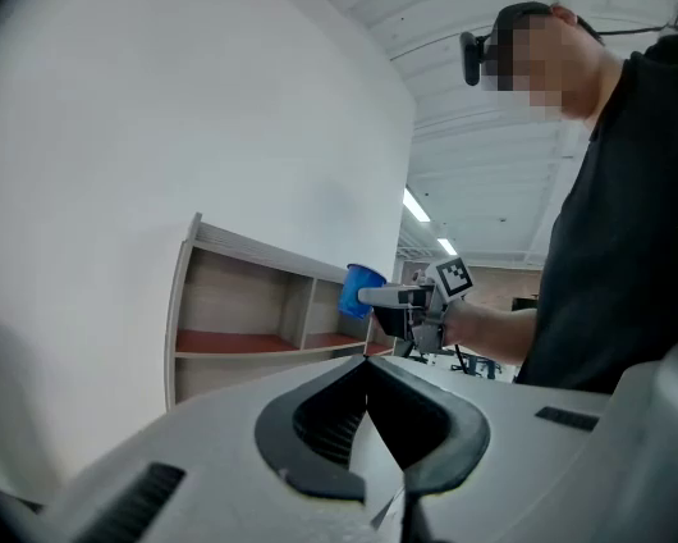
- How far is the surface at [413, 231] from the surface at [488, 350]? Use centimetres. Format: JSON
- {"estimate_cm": 416.0}
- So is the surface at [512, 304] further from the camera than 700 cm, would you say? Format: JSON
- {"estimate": false}
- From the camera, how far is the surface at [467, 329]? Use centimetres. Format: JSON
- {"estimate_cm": 26.4}
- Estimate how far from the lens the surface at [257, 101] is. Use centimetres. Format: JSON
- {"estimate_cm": 46.6}
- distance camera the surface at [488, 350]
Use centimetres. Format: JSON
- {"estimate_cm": 26.0}
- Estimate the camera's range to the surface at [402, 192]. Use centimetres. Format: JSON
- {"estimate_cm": 113.5}
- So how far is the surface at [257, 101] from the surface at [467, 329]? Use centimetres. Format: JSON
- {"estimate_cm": 80.5}
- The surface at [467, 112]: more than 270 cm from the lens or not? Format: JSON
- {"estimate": false}
